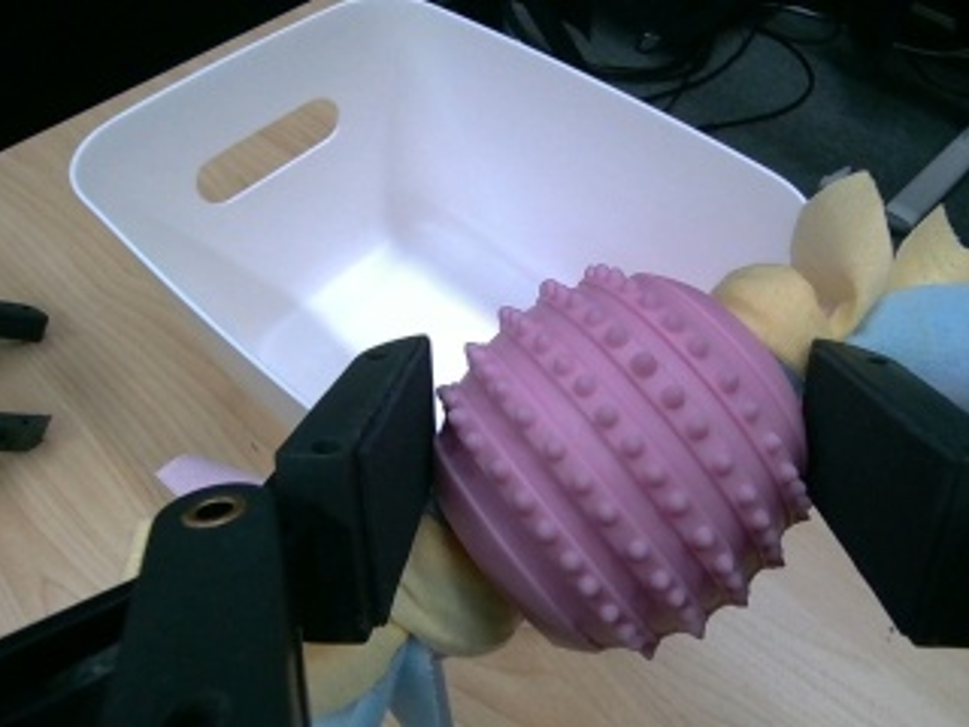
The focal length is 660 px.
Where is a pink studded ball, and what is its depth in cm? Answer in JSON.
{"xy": [622, 446], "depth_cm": 8.1}
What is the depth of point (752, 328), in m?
0.098
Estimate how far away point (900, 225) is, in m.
1.275
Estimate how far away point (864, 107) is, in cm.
150.9
